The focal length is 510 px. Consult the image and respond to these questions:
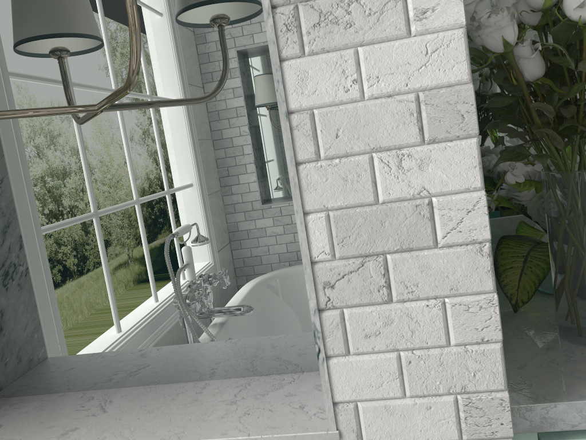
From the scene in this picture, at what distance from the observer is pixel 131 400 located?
2.92 ft

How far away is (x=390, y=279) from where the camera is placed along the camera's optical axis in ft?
2.19

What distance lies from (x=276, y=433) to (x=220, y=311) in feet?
0.82

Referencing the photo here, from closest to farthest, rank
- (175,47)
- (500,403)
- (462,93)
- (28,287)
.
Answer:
(462,93)
(500,403)
(175,47)
(28,287)

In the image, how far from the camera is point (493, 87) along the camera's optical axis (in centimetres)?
136

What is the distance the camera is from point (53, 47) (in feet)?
2.89

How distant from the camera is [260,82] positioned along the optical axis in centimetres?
84

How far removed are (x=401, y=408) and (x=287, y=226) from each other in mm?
335

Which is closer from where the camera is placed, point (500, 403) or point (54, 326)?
point (500, 403)

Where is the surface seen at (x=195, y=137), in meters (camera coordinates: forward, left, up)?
(0.87, 0.17, 0.10)

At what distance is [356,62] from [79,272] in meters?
0.63

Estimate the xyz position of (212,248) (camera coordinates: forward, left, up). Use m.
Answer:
(0.89, 0.14, -0.09)

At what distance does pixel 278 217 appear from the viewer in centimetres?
86

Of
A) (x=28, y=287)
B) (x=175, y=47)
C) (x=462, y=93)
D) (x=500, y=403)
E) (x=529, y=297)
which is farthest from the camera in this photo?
(x=529, y=297)

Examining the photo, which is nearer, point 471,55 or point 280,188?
point 280,188

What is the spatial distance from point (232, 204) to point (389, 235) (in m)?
0.32

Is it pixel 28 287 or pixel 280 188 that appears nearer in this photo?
pixel 280 188

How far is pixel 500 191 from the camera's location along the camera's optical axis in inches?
46.1

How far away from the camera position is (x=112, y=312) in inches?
36.7

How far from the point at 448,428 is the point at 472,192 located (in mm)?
319

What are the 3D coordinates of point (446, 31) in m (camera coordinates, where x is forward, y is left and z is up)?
(0.62, -0.19, 0.20)

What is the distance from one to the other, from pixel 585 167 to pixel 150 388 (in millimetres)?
849

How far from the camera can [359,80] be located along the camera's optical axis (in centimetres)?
64
